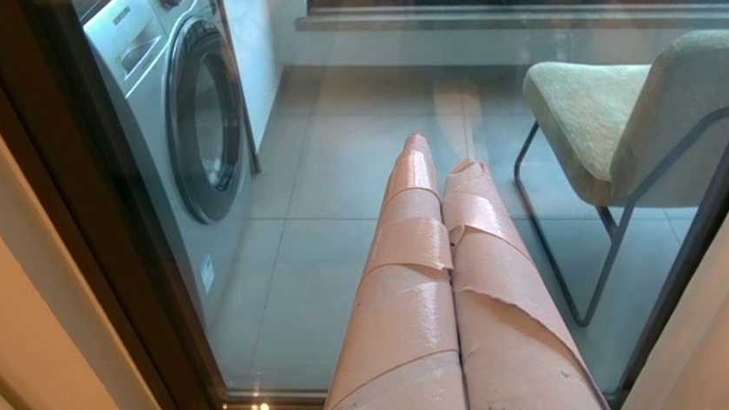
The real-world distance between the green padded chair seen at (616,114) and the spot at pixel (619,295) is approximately 39 centimeters.
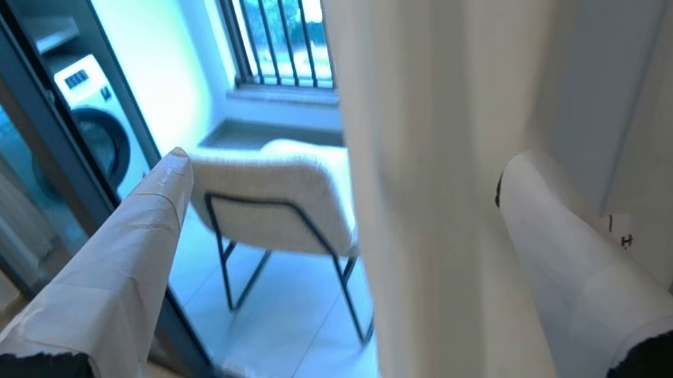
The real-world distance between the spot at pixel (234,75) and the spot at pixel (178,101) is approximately 39 centimeters.
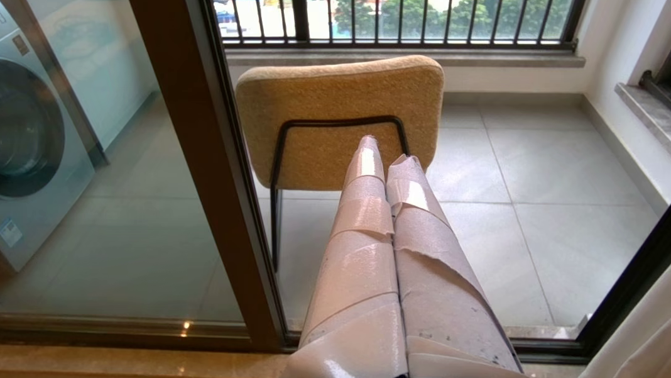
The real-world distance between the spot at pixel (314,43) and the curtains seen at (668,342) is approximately 228 centimeters.
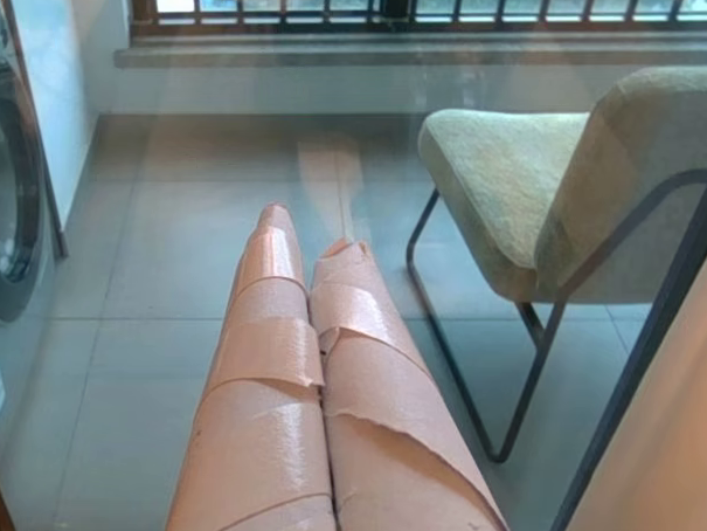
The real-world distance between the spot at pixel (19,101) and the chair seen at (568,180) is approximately 55 centimeters.
